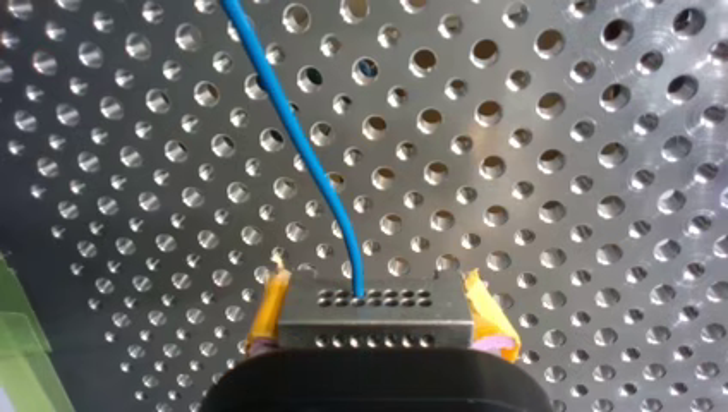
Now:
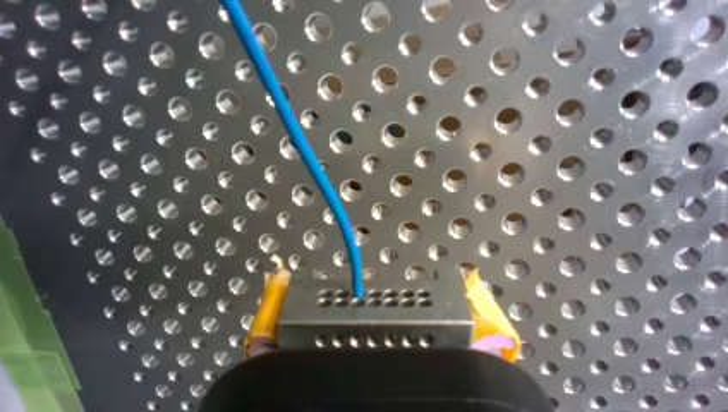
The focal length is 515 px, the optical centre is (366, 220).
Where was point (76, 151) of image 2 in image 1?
[54, 144]
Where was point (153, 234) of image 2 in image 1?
[135, 226]
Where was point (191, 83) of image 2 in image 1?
[169, 74]
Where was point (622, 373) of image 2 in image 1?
[602, 362]
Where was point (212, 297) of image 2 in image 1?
[196, 289]
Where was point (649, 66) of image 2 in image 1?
[630, 58]
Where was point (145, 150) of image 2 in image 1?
[124, 142]
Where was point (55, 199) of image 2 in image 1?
[35, 192]
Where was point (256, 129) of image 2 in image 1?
[236, 121]
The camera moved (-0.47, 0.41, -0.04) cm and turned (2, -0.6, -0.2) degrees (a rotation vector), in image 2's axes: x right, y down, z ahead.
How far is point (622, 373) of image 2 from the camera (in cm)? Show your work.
Same point in image 1: (602, 362)
Lens distortion: small
Without the rotation = (602, 362) rotated by (-2, 0.6, 0.2) degrees = (611, 383)
Shift in x = 611 − 622 = -11 px
Pixels from centre = 611 − 366 = 245 px
Depth = (focal length × move right − pixels from centre × move ahead) / shift = (515 × (-0.47) − 245 × (-0.04)) / (-11) = (-242.05 − (-9.8)) / (-11) = -232.25 / (-11) = 21.1 cm
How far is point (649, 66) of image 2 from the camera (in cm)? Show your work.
Same point in image 1: (630, 58)
Lens distortion: small
Without the rotation = (630, 58) rotated by (-2, 0.6, 0.2) degrees = (635, 78)
Shift in x = 635 − 649 = -14 px
Pixels from centre = 635 − 366 = 269 px
Depth = (focal length × move right − pixels from centre × move ahead) / shift = (515 × (-0.47) − 269 × (-0.04)) / (-14) = (-242.05 − (-10.76)) / (-14) = -231.29 / (-14) = 16.5 cm
